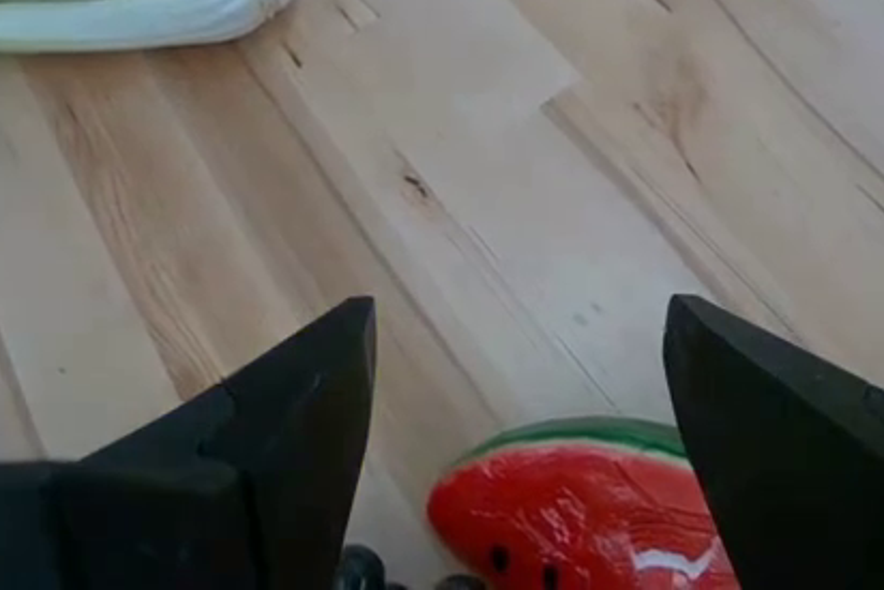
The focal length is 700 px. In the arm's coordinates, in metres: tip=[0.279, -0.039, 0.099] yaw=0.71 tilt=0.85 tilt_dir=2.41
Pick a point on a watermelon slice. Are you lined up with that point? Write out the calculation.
Watermelon slice: pixel (591, 509)
Where the gripper would land if lowered vertically: (550, 419)
Offset right in the image ≈ 0.009 m
Offset up in the image ≈ -0.022 m
Image right, in the arm's axes = (cos(yaw), sin(yaw)) = (cos(0.71), sin(0.71)) = (0.758, 0.652)
Image up, in the arm's axes = (-sin(yaw), cos(yaw)) = (-0.652, 0.758)
Move = offset right · image right + offset up · image up = 0.009 · (0.758, 0.652) + (-0.022) · (-0.652, 0.758) = (0.021, -0.011) m
Goal = tip + move = (0.279, -0.039) + (0.021, -0.011) = (0.300, -0.050) m
Distance to move = √(0.021² + (-0.011)²) = 0.024 m
Lined up (within 0.02 m)? 0.024 ≥ 0.02, so no
